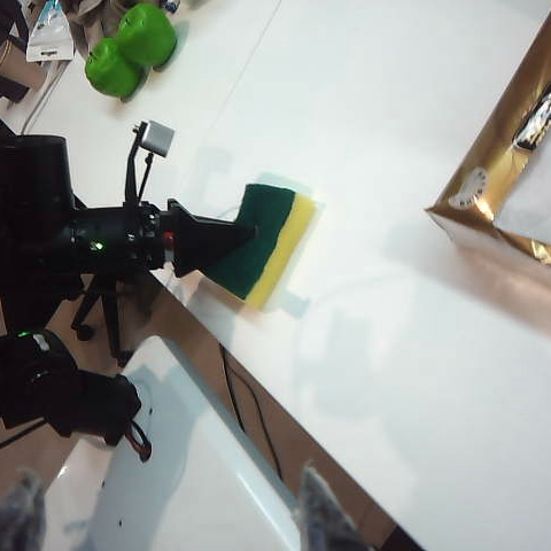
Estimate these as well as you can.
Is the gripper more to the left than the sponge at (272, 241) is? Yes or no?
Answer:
yes
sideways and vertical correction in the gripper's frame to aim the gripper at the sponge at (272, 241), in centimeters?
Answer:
right 4.5cm, down 13.4cm
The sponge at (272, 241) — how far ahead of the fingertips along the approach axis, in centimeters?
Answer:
34.4cm
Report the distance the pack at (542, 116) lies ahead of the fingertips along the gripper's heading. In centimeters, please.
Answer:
20.7cm
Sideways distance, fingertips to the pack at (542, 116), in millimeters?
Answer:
right 164mm
